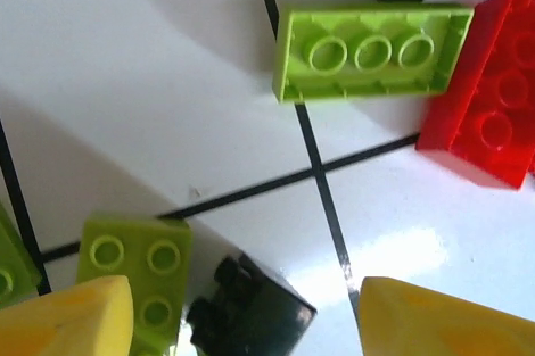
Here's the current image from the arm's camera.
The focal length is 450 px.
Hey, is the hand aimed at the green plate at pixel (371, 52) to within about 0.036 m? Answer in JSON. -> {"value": false}
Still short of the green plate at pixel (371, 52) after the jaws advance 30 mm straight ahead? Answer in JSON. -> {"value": true}
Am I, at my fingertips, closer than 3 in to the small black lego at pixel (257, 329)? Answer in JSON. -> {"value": true}
